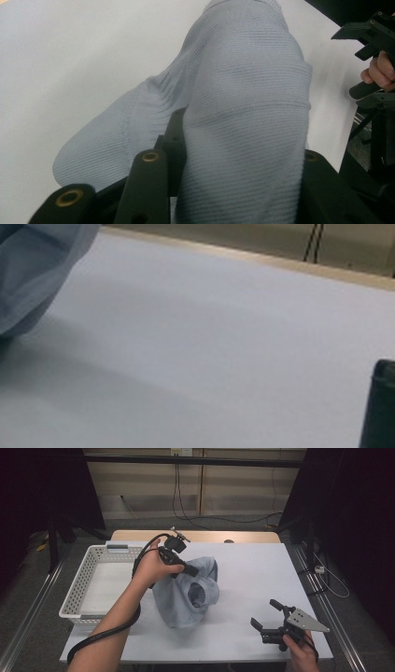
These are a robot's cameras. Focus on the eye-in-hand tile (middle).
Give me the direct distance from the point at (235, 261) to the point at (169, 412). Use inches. 11.2 in
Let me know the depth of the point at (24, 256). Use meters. 0.233 m
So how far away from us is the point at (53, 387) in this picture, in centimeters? 26.0 cm
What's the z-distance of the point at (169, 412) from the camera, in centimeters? 25.1 cm
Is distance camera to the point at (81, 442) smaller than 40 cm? Yes
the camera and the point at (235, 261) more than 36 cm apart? Yes
